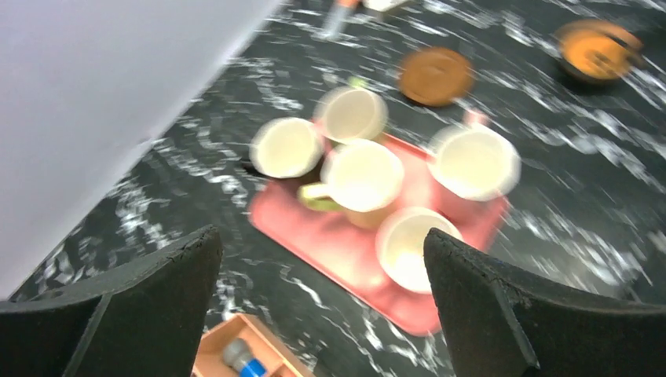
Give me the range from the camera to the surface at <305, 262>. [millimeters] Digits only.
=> 472
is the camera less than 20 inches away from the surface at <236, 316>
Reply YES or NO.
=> YES
